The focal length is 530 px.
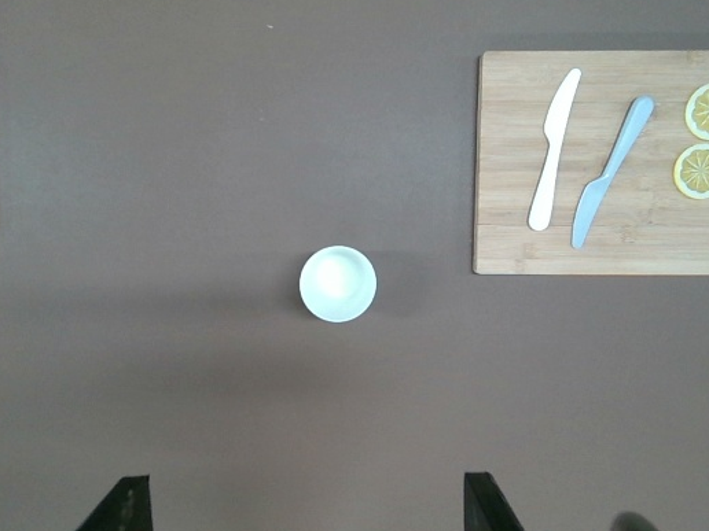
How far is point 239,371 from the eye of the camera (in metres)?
0.620

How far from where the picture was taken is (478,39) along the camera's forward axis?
586 millimetres

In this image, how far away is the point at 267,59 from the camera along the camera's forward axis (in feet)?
1.929

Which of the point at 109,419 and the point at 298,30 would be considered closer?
the point at 298,30

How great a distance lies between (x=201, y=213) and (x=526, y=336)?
15.73 inches

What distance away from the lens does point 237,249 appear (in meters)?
0.607

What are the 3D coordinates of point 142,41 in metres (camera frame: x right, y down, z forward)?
(-0.234, -0.246, 0.586)

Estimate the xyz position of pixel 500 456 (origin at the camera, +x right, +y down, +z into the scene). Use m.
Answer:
(0.175, 0.229, 0.629)

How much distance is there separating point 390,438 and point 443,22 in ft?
1.553

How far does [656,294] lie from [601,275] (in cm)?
6.8

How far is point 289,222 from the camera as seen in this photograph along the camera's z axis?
605mm

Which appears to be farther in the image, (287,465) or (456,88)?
(287,465)

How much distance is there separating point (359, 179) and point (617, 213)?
288 mm

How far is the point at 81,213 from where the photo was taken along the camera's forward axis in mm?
604

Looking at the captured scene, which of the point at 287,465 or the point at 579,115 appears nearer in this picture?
the point at 579,115

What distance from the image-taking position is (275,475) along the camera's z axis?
632mm

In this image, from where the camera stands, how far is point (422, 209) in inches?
23.73

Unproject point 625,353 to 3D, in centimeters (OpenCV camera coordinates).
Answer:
(31.4, 10.2, 61.6)

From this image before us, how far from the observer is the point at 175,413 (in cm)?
62.5

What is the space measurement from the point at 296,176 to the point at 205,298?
0.576ft

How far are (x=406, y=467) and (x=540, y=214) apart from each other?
0.334 m
